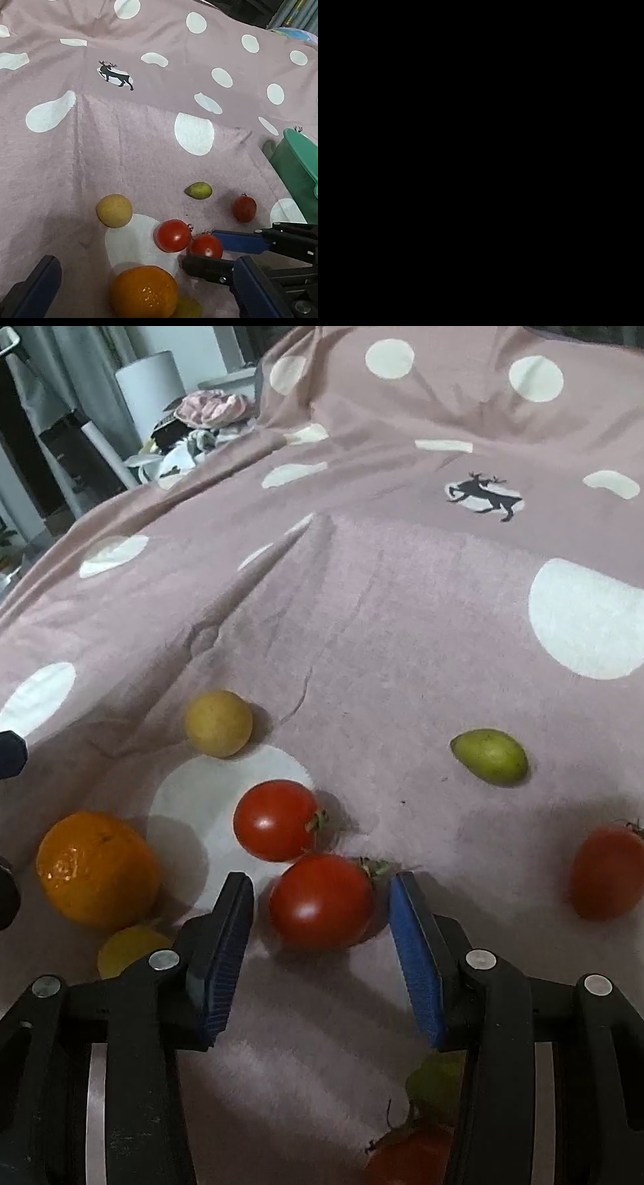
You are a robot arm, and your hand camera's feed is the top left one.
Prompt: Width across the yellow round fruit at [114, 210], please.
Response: 29 millimeters

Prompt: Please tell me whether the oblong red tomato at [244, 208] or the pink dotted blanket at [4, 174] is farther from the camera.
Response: The oblong red tomato

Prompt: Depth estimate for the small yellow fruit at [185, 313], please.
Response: 144 millimeters

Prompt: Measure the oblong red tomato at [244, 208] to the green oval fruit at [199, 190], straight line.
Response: 57 millimeters

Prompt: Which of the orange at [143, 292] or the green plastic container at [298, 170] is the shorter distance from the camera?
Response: The orange

